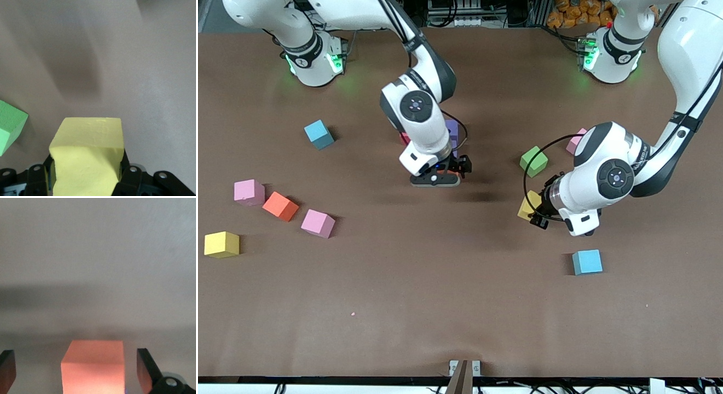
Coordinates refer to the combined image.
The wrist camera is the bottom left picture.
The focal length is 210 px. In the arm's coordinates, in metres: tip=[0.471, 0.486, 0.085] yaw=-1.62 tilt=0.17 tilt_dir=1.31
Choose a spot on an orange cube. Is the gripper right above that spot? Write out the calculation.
Orange cube: at (93, 371)
Going straight down, the gripper lands at: (93, 319)
Error right in the image: about 0.009 m
Error up in the image: about -0.035 m
Image right, in the arm's axes = (cos(yaw), sin(yaw)) = (cos(-1.62), sin(-1.62)) = (-0.049, -0.999)
Image up, in the arm's axes = (-sin(yaw), cos(yaw)) = (0.999, -0.049)
Move = error right * image right + error up * image up = 0.009 * (-0.049, -0.999) + (-0.035) * (0.999, -0.049) = (-0.035, -0.007) m
Target = tip + move = (0.471, 0.486) + (-0.035, -0.007) = (0.436, 0.479) m
Length of the move = sqrt((-0.035)^2 + (-0.007)^2) = 0.036 m
Lined up (within 0.02 m)? 0.036 >= 0.02, so no
